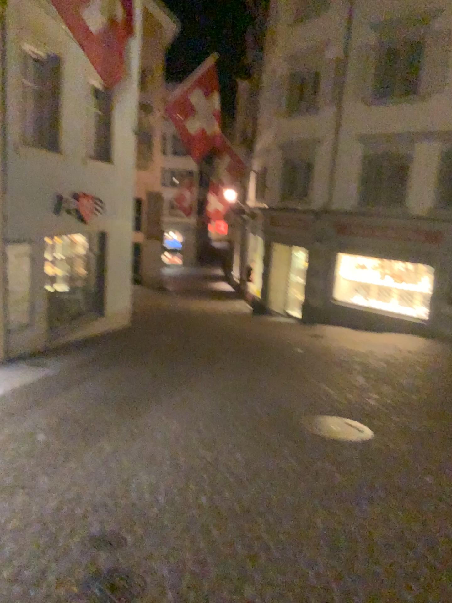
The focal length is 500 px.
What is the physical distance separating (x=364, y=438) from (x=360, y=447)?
258 millimetres

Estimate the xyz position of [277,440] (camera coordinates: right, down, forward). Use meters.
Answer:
(0.49, 1.34, 4.66)

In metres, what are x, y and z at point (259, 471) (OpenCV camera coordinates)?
(0.27, 1.39, 3.99)

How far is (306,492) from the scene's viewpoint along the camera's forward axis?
3.67 m

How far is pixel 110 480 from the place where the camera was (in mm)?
3664

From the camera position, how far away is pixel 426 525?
328 cm

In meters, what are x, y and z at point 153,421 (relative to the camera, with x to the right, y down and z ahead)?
(-0.71, 1.24, 4.94)

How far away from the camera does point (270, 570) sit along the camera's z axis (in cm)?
266

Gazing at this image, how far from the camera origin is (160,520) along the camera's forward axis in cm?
312

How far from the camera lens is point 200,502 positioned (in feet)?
11.2

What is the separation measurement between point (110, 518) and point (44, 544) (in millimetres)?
444

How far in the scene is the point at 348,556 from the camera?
9.34 ft

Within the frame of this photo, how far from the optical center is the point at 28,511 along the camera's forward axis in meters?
3.13

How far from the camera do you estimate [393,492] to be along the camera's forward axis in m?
3.77
